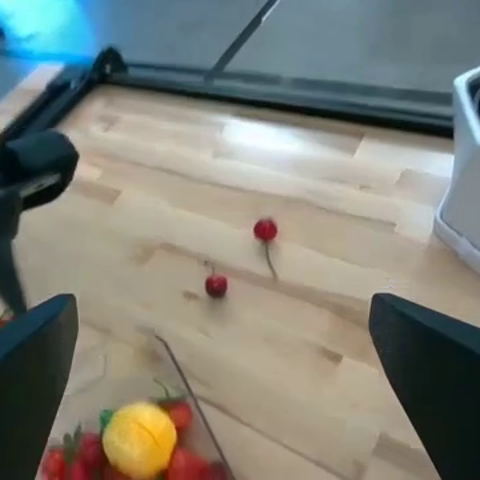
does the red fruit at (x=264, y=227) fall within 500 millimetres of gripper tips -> yes
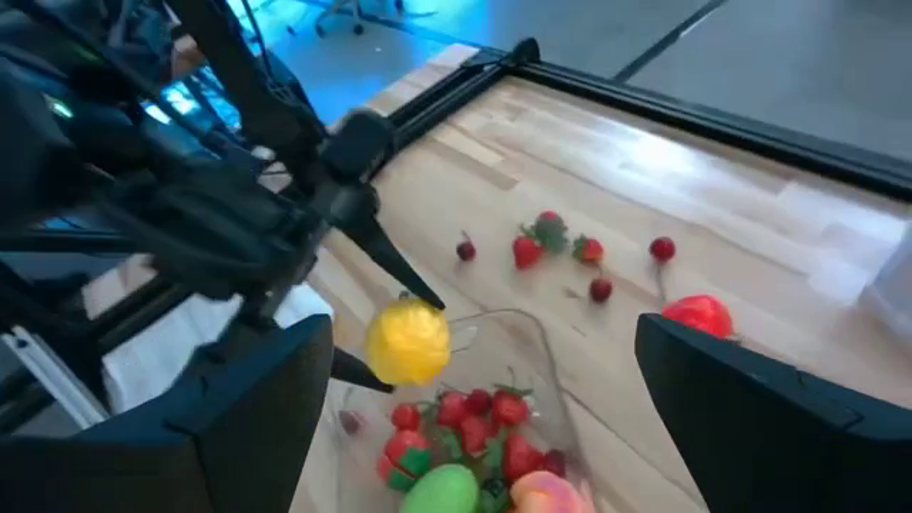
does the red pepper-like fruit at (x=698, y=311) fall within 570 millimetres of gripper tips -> yes
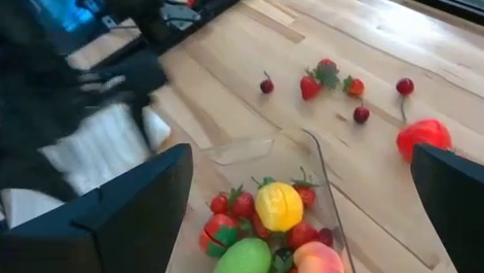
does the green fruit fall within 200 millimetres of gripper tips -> no
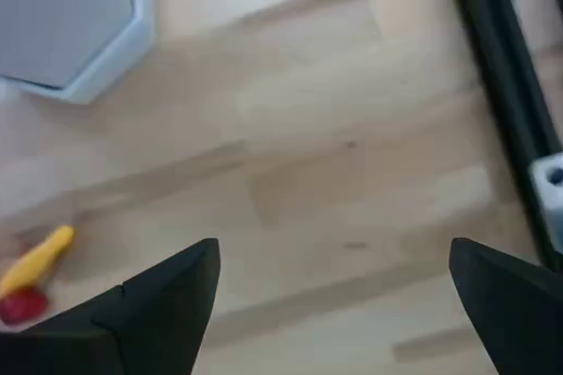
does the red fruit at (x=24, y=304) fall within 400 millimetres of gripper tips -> yes
